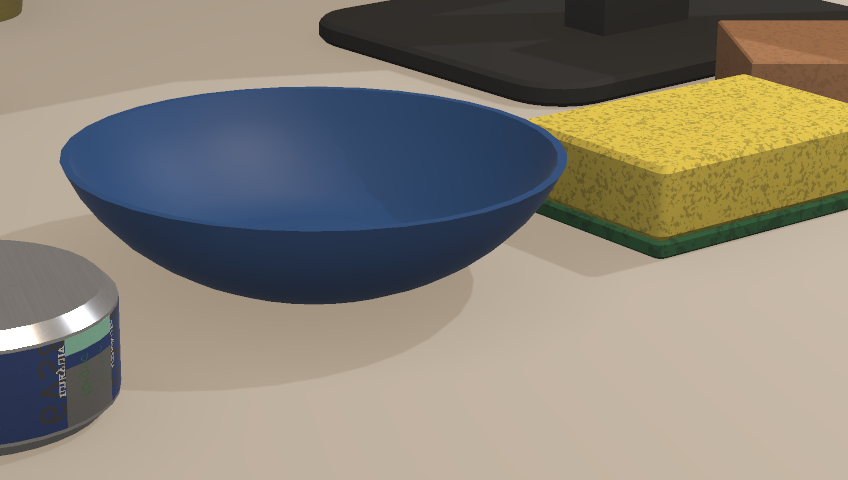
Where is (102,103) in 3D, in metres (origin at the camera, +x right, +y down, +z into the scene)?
(-0.131, -0.056, 0.927)

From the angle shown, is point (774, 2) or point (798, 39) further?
point (774, 2)

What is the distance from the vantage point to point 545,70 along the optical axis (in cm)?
94.8

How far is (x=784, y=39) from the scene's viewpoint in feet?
2.986

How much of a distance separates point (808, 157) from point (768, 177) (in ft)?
0.065

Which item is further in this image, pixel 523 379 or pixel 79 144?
pixel 79 144

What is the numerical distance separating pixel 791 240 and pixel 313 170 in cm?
16.7

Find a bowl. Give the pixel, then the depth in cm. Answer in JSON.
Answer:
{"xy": [313, 184], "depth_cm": 79.0}

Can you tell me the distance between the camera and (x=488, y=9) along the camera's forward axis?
1055 millimetres

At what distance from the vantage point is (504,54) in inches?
38.32

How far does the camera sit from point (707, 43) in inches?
39.27

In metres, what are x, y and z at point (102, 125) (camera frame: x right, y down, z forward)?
(-0.107, -0.038, 0.757)

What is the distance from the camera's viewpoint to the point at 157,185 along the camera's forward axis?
0.765 m

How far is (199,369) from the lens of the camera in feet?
2.148

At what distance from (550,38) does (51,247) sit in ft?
1.313

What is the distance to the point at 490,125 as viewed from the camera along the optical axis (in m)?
0.778

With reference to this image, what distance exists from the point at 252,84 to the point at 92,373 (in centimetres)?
36.8

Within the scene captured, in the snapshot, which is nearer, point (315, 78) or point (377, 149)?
point (377, 149)
